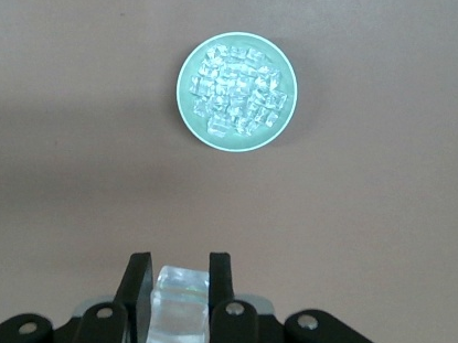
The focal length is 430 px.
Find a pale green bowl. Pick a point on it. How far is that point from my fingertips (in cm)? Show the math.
Where the fingertips would meet: at (179, 276), depth: about 16.4 cm
Pale green bowl: at (233, 141), depth: about 50.7 cm
Ahead = object depth - fingertip depth = 50.7 - 16.4 = 34.3 cm
Right of the fingertips: about 4.1 cm
Down from the fingertips: about -3.5 cm
Distance = sqrt(ahead^2 + right^2 + down^2) = sqrt(34.3^2 + 4.1^2 + (-3.5)^2) = 34.7 cm
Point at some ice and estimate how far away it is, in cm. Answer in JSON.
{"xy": [179, 295], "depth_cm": 16.3}
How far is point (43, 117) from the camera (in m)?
0.546
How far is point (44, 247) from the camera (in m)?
0.579
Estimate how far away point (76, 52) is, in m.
0.530
